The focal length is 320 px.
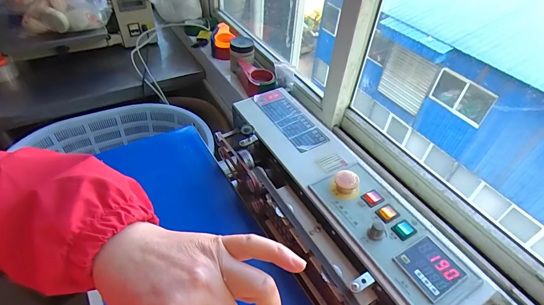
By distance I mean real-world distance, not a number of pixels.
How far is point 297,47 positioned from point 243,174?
5.276 feet

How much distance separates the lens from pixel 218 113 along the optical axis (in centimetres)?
136.0

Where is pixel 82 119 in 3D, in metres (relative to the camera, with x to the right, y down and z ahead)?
(-0.713, -0.125, 1.194)

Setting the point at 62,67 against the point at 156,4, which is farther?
the point at 156,4

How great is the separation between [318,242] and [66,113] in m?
1.113

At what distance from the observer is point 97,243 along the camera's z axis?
230 mm

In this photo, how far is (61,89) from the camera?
3.905ft

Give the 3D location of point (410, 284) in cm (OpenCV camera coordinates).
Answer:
(18.5, 17.7, 42.3)

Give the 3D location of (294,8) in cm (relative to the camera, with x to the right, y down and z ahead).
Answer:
(13.0, -83.3, 182.5)

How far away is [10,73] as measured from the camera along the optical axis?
1177mm

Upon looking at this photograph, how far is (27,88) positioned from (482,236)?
4.899ft

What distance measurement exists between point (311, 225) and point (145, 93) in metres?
0.994

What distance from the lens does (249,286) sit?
206 millimetres

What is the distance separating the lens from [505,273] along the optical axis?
62.0 cm

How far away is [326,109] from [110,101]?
2.784ft

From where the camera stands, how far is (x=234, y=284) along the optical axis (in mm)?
210

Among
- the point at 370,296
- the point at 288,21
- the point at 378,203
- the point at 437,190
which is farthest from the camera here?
the point at 288,21

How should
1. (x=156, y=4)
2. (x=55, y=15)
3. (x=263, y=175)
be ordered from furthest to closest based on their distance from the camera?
1. (x=156, y=4)
2. (x=55, y=15)
3. (x=263, y=175)

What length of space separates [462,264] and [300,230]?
0.767 feet

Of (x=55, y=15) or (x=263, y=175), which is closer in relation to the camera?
(x=263, y=175)

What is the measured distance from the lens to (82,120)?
1.192m

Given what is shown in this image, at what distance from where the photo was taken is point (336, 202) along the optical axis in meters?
0.513
